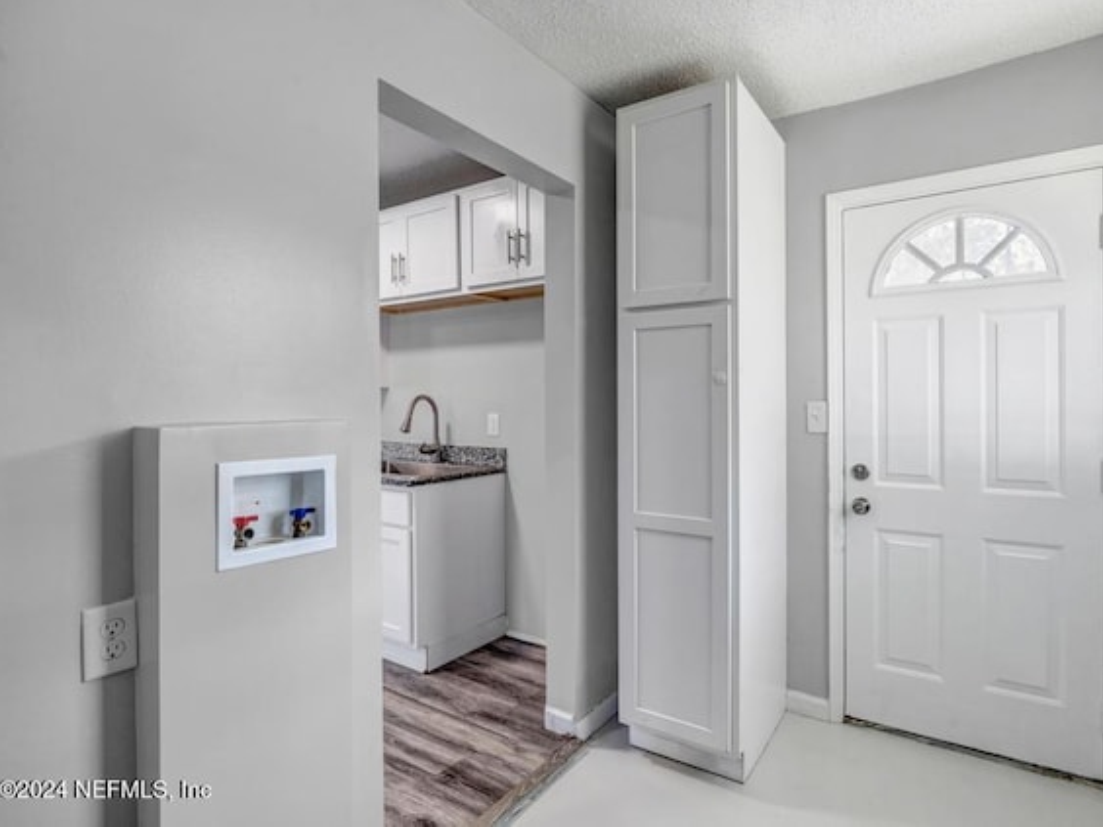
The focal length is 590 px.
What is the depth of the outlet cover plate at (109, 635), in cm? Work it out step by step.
Edges: (109, 603), (109, 676)
True size ≈ 12.9 cm
Apparent size = 676 - 603 = 73 px
Depth = focal length × true size / apparent size = 590 × 12.9 / 73 = 104.3 cm
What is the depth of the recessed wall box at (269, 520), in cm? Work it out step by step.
Edges: (216, 512), (337, 512)
True size ≈ 25.3 cm
Apparent size = 337 - 216 = 121 px
Depth = focal length × true size / apparent size = 590 × 25.3 / 121 = 123.4 cm
